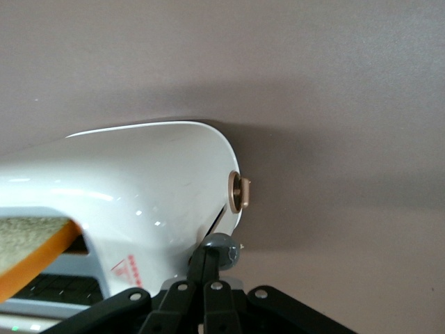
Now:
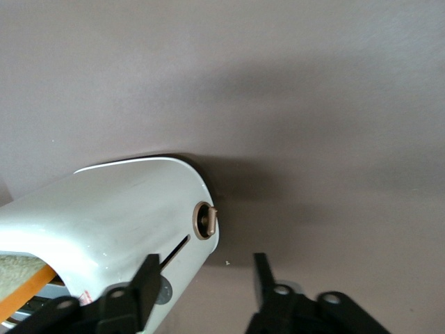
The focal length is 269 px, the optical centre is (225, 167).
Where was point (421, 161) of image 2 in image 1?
out of view
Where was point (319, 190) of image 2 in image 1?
[357, 165]
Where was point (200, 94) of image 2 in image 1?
[240, 54]
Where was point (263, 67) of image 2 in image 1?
[318, 29]
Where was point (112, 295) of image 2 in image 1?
on the gripper
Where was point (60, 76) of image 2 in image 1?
[61, 20]
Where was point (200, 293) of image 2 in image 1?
hidden
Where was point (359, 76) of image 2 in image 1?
[418, 46]
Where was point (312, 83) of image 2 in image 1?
[368, 51]
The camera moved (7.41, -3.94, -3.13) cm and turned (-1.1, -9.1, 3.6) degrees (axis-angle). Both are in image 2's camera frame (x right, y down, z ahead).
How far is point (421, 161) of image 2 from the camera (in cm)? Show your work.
In image 1: out of view, so can't triangulate
Estimated depth ≈ 22.6 cm
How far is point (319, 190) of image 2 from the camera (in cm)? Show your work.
In image 1: (357, 165)
Lens distortion: small
Corrected for the turn = (357, 165) rotated by (1.1, 9.1, -3.6) degrees = (414, 149)
Shift in x = 414 - 319 = 95 px
Pixels from centre = 414 - 225 = 189 px
Depth = (focal length · move right - pixels from centre · move ahead) / shift = (269 · 7.41 - 189 · (-3.13)) / 95 = (1993.29 - (-591.57)) / 95 = 2584.86 / 95 = 27.2 cm
